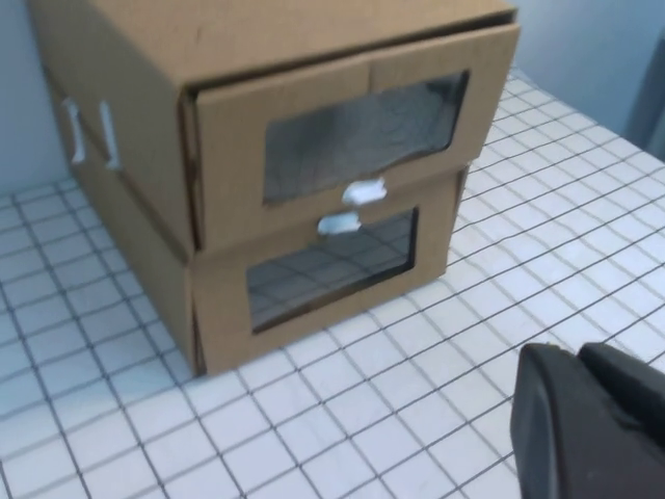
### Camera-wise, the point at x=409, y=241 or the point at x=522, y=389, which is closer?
The point at x=522, y=389.

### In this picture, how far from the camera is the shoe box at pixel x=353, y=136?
46.1 cm.

